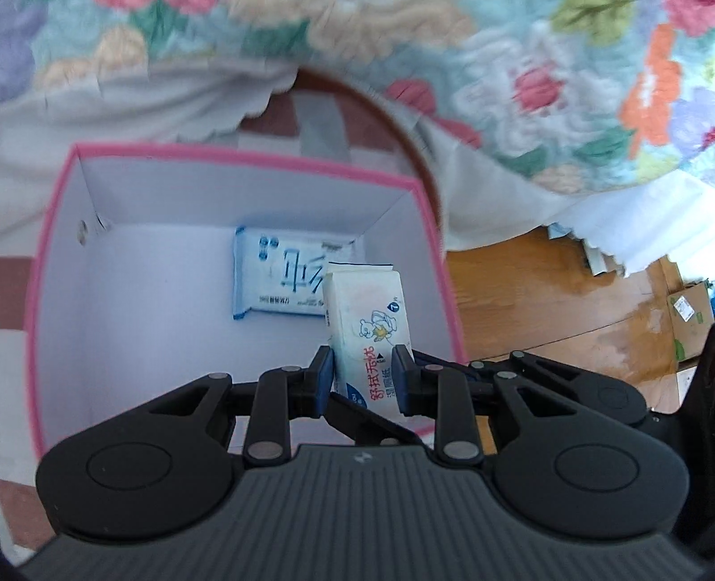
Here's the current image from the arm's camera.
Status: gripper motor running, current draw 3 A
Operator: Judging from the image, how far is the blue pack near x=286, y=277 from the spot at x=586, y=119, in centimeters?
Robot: 30.1
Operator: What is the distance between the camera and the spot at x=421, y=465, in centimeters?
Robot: 5.5
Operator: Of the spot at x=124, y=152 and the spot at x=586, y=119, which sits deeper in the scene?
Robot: spot at x=586, y=119
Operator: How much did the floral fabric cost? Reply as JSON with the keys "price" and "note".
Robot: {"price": null, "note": "The photo doesn't show what the fabric cost."}
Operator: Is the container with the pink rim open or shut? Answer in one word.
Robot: Open
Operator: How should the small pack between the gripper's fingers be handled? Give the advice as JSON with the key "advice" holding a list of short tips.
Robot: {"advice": ["Grip it gently so the soft wrapper isn't crushed or torn", "Keep it steady while moving it", "Lower it slowly before letting go"]}
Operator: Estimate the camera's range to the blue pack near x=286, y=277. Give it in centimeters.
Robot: 29.1
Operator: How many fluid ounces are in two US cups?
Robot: 16 fluid ounces
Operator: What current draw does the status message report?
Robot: 3 A
